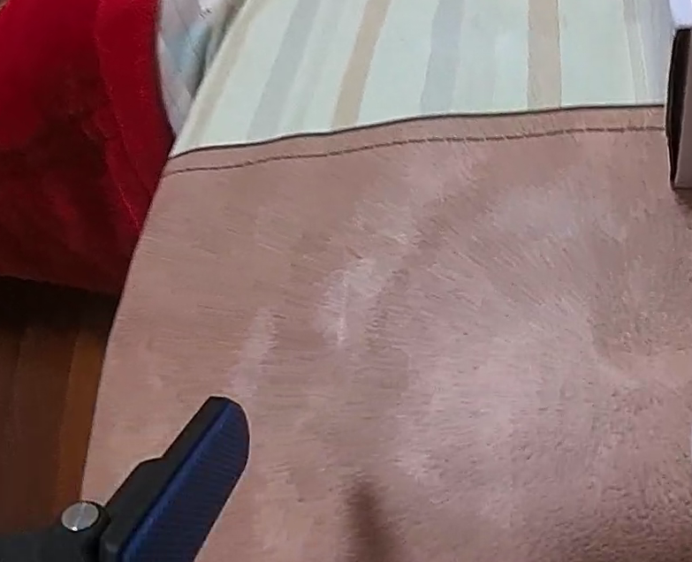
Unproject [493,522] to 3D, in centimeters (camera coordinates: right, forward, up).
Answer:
(3.9, 14.0, -7.0)

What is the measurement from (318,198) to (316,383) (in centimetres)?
7.3

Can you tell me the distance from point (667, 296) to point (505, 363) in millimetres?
53

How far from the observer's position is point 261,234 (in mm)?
218

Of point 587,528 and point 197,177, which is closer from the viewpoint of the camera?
point 587,528

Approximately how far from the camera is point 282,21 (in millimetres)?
273

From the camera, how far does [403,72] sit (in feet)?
0.71

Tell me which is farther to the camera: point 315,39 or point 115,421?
point 315,39

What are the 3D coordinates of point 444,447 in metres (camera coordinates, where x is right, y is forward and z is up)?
(0.028, 0.154, -0.050)

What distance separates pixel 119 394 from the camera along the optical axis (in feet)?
0.73

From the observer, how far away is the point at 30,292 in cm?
111.0

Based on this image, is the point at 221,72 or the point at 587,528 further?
the point at 221,72

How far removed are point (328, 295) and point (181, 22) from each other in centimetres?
21.3

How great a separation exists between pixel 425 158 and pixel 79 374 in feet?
3.08

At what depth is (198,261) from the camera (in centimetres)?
22.9

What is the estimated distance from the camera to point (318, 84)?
23.8cm

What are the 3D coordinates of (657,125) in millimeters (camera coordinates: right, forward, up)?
(105, 158, 54)

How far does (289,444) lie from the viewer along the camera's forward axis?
17.8 cm

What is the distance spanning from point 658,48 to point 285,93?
16.7 centimetres

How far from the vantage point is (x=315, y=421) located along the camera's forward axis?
17.7cm

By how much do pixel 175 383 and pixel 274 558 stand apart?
0.264 feet

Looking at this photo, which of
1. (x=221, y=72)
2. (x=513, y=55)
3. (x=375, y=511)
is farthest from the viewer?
(x=221, y=72)

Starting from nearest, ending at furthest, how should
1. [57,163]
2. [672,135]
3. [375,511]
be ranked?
[672,135]
[375,511]
[57,163]
